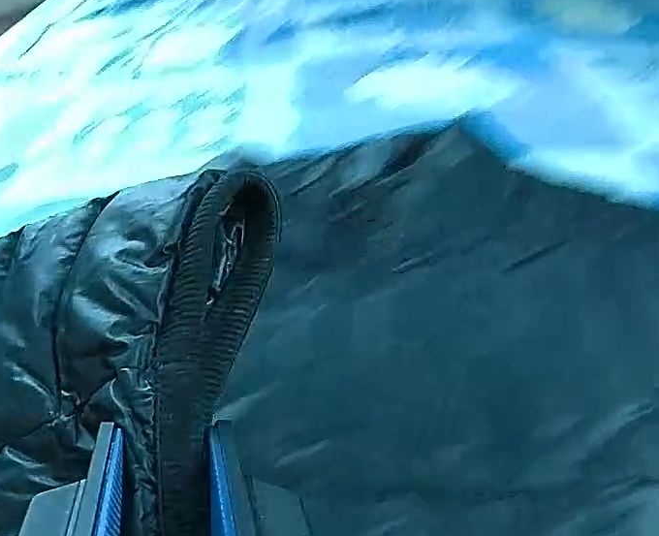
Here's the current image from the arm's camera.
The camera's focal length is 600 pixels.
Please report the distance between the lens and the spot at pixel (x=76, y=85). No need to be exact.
Approximately 24 in.
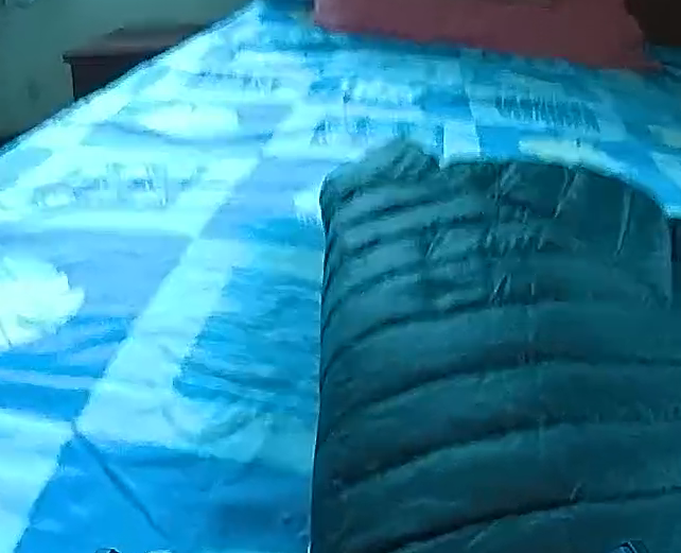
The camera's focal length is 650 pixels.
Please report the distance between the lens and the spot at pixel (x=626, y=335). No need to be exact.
Approximately 11 in.
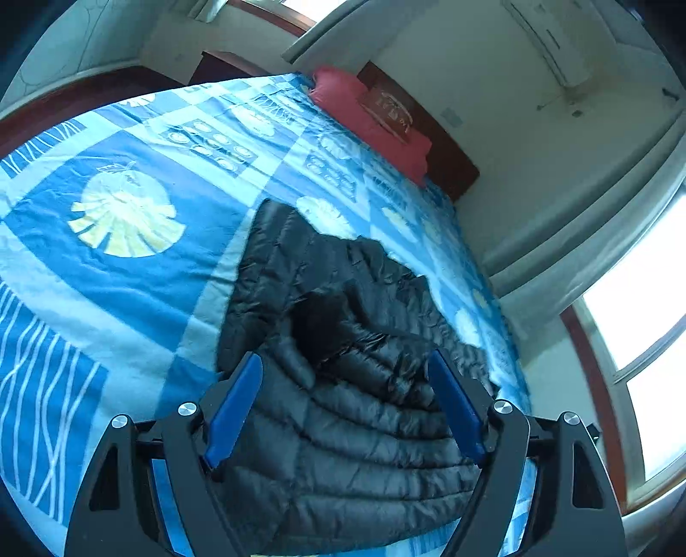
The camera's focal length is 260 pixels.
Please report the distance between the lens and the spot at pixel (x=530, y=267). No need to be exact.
Approximately 35 in.
